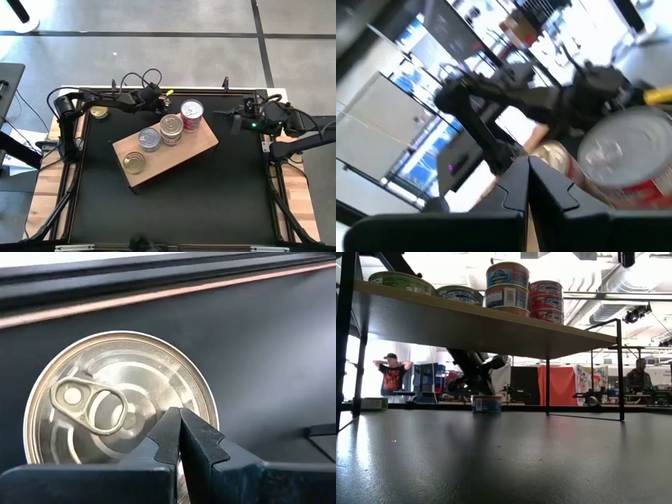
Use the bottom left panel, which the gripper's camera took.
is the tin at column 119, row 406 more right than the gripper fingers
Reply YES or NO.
NO.

